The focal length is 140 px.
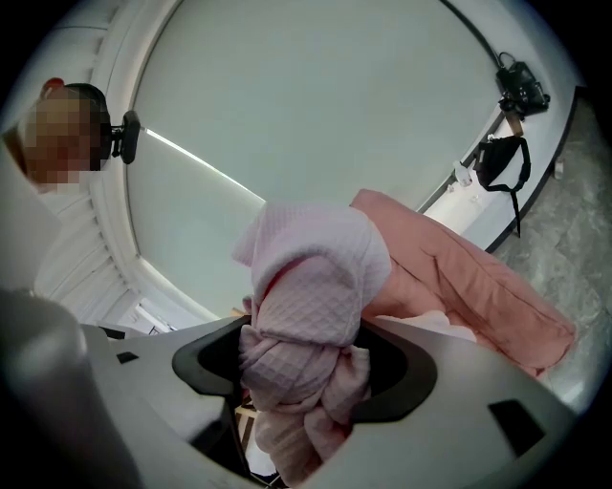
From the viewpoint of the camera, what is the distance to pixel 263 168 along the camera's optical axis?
0.634m

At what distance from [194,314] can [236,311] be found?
3.525ft

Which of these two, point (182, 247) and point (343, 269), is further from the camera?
point (182, 247)

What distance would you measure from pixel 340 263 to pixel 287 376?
3.10 inches

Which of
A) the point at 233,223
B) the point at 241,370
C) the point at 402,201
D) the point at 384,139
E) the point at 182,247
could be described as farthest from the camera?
the point at 182,247

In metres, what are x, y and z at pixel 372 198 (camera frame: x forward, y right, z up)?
(0.445, 0.224, 0.158)

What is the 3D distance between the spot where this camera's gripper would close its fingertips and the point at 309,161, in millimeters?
655

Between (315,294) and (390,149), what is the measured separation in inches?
29.01

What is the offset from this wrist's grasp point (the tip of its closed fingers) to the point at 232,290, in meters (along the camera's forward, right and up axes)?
(1.150, -0.686, -0.384)

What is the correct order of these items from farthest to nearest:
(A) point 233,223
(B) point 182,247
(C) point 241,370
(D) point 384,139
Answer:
1. (B) point 182,247
2. (A) point 233,223
3. (D) point 384,139
4. (C) point 241,370

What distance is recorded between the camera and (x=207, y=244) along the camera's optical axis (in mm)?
971

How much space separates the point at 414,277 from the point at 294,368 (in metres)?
0.525

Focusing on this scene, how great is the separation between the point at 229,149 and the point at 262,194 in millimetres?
287

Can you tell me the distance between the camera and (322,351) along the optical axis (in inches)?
3.15

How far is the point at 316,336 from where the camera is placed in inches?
3.06

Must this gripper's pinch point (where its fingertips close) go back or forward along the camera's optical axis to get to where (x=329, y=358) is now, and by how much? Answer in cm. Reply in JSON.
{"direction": "back", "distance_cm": 2.9}

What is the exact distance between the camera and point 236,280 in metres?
1.157

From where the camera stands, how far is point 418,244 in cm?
35.4

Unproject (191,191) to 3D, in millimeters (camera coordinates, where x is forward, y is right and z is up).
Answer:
(748, -725, 343)

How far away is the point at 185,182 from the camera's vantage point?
71.6 cm

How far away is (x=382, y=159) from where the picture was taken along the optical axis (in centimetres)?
55.3

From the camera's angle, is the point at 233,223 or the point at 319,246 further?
the point at 233,223

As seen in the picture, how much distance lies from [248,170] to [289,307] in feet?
2.447

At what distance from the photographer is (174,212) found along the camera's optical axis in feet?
2.783

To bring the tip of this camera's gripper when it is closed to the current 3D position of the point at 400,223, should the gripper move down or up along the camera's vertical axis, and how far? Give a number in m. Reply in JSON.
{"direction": "up", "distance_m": 0.117}

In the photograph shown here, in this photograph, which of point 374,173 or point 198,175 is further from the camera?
point 198,175

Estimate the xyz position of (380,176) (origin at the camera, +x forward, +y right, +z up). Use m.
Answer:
(0.592, 0.349, 0.323)
